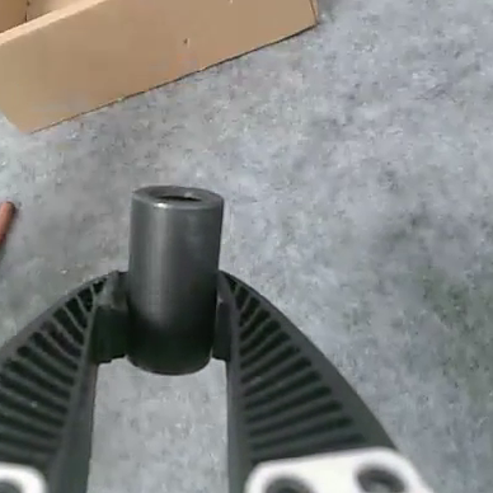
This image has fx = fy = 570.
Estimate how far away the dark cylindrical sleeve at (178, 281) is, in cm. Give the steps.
Real size ≈ 1.9 cm
Opposite edges: (126, 277), (216, 284)
Apparent size = sqrt((216 - 126)^2 + (284 - 277)^2) = 90 px
Depth = focal length * real size / apparent size = 570 * 1.9 / 90 = 12.0 cm
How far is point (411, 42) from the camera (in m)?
0.282
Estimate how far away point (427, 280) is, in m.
0.225
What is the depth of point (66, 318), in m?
0.111
